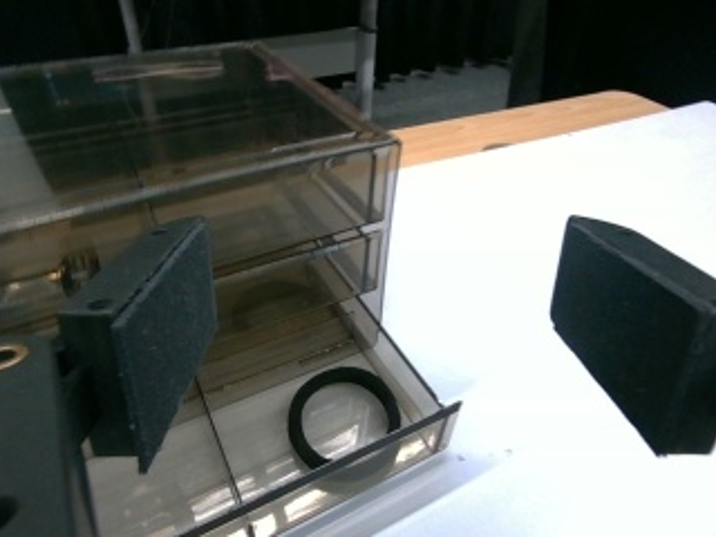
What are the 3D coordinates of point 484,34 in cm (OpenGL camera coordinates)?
(63.4, 117.3, -243.7)

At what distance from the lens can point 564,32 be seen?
1217 millimetres

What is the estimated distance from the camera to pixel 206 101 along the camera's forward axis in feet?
0.789

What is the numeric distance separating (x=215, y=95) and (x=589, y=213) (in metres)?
0.252

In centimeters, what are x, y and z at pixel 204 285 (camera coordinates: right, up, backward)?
(-3.1, -0.3, -9.9)

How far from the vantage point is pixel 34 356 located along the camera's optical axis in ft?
0.213

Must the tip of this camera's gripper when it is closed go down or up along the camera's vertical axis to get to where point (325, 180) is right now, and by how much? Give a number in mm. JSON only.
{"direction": "up", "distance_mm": 25}

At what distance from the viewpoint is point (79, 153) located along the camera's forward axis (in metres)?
0.222

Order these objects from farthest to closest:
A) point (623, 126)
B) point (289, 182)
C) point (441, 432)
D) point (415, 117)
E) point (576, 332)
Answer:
point (415, 117) → point (623, 126) → point (441, 432) → point (289, 182) → point (576, 332)

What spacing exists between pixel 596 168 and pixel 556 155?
3.3cm

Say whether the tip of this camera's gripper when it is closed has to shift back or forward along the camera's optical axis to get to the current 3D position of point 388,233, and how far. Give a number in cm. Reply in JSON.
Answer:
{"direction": "forward", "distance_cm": 8.5}

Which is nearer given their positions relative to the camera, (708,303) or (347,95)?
(708,303)

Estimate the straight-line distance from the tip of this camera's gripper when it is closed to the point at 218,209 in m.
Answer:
0.060

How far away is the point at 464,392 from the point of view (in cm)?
21.4

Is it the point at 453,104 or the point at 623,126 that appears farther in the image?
the point at 453,104

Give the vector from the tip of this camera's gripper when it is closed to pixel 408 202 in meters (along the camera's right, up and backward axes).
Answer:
(0.032, 0.041, -0.232)

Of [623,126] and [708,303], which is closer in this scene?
[708,303]

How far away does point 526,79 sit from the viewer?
1.372 m

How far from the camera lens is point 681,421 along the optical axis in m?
0.078

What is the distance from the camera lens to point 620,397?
0.293 feet

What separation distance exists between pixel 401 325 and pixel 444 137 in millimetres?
272

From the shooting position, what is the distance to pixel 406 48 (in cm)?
230.6

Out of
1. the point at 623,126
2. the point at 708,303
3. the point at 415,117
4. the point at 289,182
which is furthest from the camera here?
the point at 415,117

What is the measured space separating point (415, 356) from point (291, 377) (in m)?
0.059

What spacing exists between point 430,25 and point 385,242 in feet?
7.842

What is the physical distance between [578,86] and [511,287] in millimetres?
1152

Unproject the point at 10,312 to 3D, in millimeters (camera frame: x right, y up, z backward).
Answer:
(-93, -12, -128)
